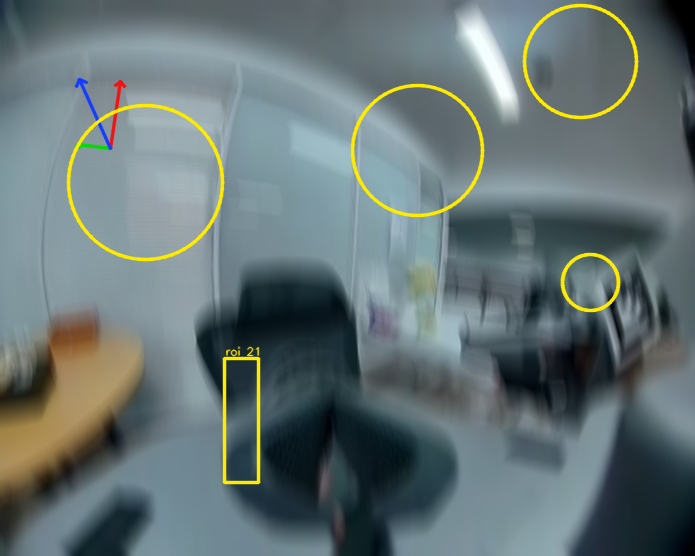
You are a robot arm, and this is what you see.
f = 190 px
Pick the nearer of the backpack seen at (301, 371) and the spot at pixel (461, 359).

the backpack seen at (301, 371)

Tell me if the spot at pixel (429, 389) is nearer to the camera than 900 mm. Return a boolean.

false

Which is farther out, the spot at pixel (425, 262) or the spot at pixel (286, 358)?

the spot at pixel (425, 262)

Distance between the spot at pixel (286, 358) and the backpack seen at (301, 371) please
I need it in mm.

51 mm

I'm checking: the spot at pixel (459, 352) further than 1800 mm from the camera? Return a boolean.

false

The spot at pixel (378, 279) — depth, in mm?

1114 mm

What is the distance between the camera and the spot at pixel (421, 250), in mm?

2684 mm

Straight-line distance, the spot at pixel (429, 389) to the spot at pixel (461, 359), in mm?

1134 mm

